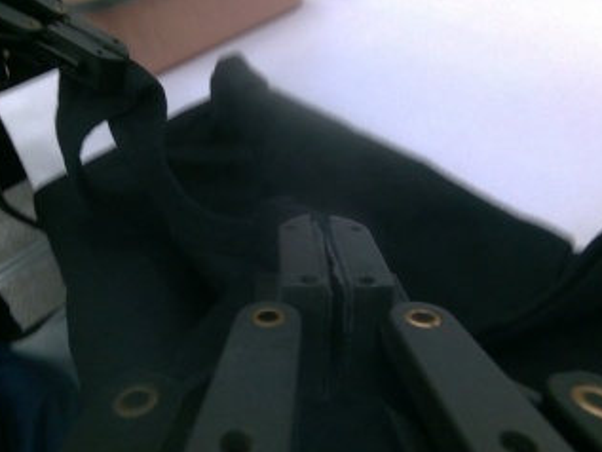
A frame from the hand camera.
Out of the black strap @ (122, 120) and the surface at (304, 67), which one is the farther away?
Of the two, the black strap @ (122, 120) and the surface at (304, 67), the farther is the surface at (304, 67).
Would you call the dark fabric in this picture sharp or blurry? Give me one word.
Blurry
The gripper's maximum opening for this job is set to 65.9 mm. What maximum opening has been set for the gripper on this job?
The gripper's maximum opening is set to 65.9 mm.
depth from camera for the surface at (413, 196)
The range from the camera to the surface at (413, 196) is 24.8 cm.
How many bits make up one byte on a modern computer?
Eight bits
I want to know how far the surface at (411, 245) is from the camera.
The surface at (411, 245) lies at roughly 23.3 cm from the camera.
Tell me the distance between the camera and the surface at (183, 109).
The estimated depth of the surface at (183, 109) from the camera is 36.9 cm.
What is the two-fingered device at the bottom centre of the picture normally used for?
It is normally used for gripping and holding objects.
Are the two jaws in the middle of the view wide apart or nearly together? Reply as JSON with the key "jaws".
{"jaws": "nearly together"}
